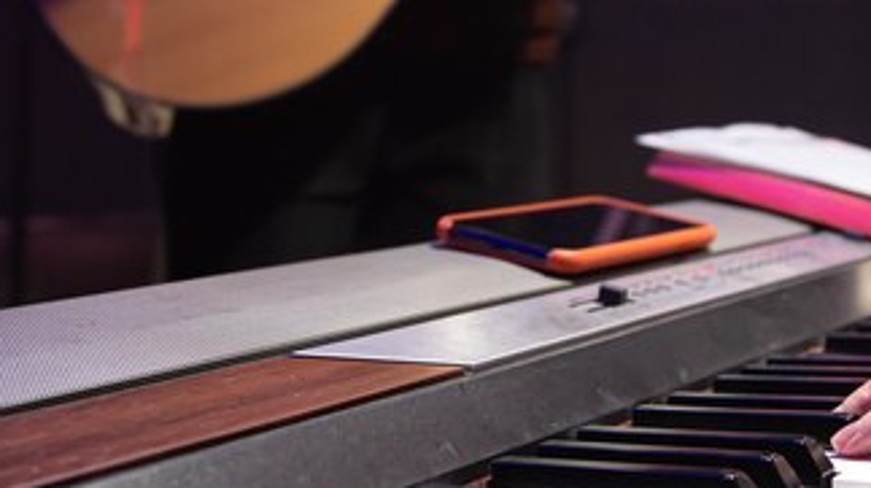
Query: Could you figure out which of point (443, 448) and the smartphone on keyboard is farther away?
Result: the smartphone on keyboard
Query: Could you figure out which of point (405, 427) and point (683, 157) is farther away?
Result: point (683, 157)
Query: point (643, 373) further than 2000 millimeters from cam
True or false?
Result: false
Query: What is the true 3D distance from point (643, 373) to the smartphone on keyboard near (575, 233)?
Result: 150 millimeters
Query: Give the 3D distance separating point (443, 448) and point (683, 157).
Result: 451 millimeters
